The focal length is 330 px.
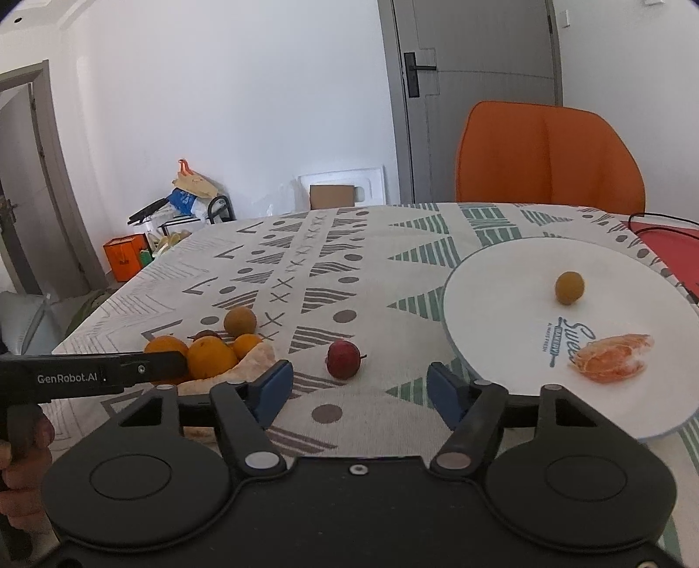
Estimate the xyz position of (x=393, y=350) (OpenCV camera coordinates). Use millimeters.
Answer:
(24, 43, 224)

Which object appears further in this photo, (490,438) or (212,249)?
(212,249)

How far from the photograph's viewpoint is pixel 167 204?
5.536 ft

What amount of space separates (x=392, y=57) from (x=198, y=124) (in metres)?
1.136

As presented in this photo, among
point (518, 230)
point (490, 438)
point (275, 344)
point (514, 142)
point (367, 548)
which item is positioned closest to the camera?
point (367, 548)

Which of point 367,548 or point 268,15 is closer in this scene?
point 367,548

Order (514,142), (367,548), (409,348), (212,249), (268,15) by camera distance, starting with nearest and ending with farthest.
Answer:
(367,548), (409,348), (212,249), (514,142), (268,15)

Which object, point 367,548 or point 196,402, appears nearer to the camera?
point 367,548

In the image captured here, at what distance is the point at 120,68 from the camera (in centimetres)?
132.8

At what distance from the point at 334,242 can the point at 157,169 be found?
1.986m

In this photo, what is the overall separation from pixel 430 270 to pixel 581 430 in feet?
0.820

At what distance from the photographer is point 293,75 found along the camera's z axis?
1369mm

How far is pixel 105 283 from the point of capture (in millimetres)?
2091

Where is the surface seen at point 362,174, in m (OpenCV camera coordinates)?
(0.019, -0.588, 1.600)

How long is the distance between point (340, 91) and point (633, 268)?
1562 millimetres

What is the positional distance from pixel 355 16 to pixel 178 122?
1175mm

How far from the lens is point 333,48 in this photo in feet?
4.176

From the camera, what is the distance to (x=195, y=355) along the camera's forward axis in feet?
0.658

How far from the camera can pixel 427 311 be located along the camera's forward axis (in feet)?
0.830

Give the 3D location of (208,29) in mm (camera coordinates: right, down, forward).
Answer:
(-833, -1431, 1226)

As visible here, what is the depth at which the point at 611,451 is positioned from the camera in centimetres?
4.7

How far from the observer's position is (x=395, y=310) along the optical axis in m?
0.259

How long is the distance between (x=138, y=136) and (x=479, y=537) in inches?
93.68
